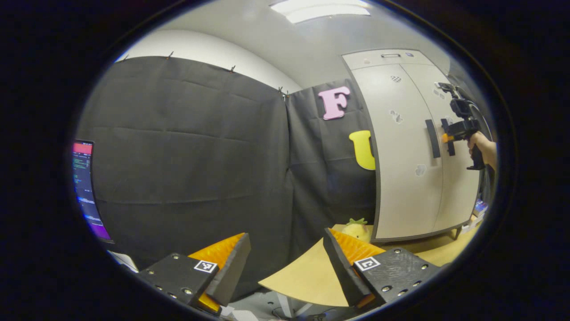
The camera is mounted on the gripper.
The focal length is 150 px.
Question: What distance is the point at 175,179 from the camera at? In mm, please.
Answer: 493 millimetres

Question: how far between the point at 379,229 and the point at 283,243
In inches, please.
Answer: 32.4 inches

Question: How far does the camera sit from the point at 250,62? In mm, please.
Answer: 1352 millimetres

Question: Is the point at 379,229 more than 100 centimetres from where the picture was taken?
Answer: No

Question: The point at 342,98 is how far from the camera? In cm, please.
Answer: 99.7 centimetres

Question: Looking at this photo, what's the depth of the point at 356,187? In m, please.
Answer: 0.967 metres

